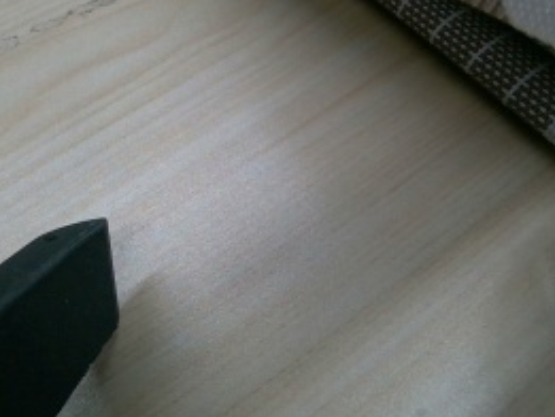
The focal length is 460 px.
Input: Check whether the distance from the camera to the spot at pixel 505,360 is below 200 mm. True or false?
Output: true
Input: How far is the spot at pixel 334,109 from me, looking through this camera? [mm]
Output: 120 mm
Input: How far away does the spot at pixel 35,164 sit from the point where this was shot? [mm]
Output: 117 mm
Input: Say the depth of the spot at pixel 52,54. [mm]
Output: 132 mm
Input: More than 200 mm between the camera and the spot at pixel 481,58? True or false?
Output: false
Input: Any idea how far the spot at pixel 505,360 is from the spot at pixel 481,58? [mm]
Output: 73 mm
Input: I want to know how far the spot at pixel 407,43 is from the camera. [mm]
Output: 129 mm
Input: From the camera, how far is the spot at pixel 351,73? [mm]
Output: 125 mm
